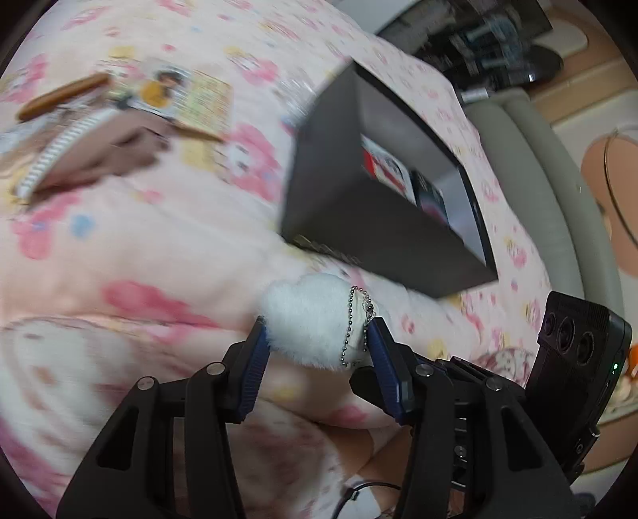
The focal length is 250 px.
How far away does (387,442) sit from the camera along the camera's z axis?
235 millimetres

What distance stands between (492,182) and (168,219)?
876 millimetres

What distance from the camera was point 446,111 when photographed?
732 mm

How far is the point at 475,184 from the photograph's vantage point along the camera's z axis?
59.7cm

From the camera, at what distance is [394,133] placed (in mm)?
346

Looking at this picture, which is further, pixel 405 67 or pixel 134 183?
pixel 405 67

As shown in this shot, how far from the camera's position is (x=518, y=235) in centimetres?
54.5

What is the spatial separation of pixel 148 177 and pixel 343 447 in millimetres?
304

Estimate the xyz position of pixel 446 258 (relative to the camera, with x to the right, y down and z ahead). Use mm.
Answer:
(139, -3, 238)

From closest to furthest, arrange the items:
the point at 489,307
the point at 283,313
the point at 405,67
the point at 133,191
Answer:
1. the point at 283,313
2. the point at 133,191
3. the point at 489,307
4. the point at 405,67

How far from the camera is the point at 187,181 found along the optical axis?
0.174 meters

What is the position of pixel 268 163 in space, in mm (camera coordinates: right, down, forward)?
(-50, -99, 232)

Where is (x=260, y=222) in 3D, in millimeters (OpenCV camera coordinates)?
(-49, -33, 206)

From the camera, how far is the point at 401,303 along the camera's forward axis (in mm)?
270

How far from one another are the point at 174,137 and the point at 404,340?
1.004 feet

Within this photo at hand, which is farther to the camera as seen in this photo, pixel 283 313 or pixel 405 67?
pixel 405 67

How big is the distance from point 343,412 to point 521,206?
1.090 meters

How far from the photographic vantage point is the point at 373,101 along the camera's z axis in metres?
0.298

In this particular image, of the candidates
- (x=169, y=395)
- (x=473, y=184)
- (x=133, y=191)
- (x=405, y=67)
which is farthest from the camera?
(x=405, y=67)

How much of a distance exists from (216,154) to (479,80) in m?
2.332

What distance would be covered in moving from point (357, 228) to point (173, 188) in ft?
0.506

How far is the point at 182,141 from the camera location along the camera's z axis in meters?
0.177

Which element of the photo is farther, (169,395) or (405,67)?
(405,67)
